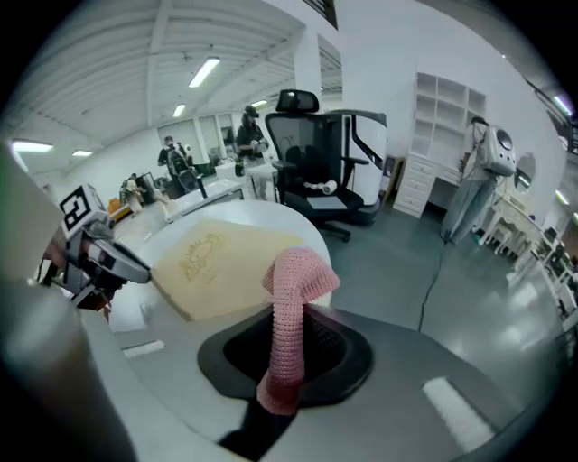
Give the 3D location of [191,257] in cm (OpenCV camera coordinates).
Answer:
(-15.3, 3.6, 19.1)

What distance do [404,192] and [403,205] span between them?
0.608ft

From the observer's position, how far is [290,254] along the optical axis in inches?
3.90

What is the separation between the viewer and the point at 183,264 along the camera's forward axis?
0.183 metres

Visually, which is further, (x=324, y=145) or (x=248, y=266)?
(x=324, y=145)

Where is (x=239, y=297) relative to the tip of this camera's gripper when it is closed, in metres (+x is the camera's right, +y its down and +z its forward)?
(-0.051, 0.022, 0.045)

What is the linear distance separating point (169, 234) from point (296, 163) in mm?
999

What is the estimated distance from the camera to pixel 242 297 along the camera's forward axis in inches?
5.95

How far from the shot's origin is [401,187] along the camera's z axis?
146.3 cm

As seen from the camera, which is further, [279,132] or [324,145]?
[324,145]

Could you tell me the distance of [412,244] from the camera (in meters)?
1.159

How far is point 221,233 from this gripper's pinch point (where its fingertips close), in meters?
0.168

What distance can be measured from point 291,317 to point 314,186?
110.4 centimetres

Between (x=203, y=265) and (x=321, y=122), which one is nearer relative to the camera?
(x=203, y=265)

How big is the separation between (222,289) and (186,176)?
9.465ft

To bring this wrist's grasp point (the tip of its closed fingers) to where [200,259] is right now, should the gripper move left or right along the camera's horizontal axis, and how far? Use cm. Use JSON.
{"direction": "left", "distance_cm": 12.6}

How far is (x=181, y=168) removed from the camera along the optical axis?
2011 millimetres

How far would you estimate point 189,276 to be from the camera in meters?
0.169

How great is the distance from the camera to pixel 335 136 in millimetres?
1025

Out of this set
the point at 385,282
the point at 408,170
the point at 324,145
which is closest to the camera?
the point at 385,282

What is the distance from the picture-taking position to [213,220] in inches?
10.10

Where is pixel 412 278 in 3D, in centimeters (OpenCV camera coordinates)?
(103.8, 36.0, 88.0)

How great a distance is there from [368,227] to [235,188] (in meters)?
1.455

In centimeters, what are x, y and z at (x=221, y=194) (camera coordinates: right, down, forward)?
(-58.2, -36.1, 110.9)

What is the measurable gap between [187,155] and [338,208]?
3.057 metres

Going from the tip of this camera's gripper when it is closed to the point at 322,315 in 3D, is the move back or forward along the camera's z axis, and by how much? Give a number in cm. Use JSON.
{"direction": "back", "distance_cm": 3.0}

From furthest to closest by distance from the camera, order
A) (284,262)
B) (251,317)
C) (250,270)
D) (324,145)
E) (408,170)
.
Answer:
1. (408,170)
2. (324,145)
3. (250,270)
4. (284,262)
5. (251,317)
